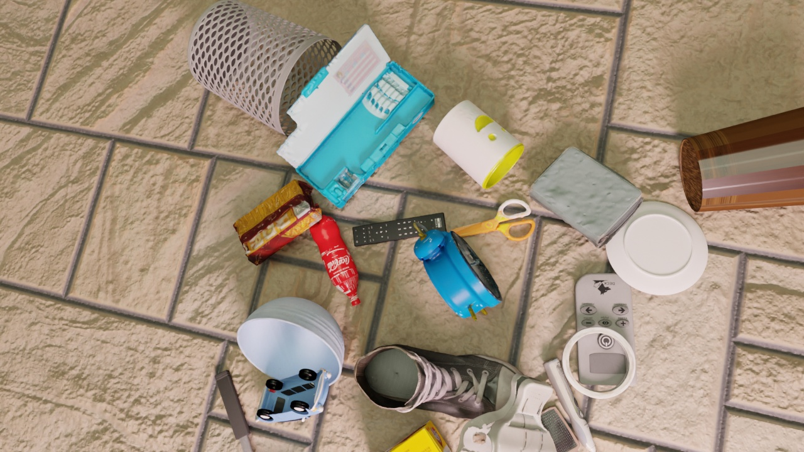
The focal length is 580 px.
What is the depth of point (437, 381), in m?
0.71
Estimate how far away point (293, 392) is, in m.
0.76
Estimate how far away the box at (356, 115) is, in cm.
86.7
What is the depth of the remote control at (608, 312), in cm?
78.4
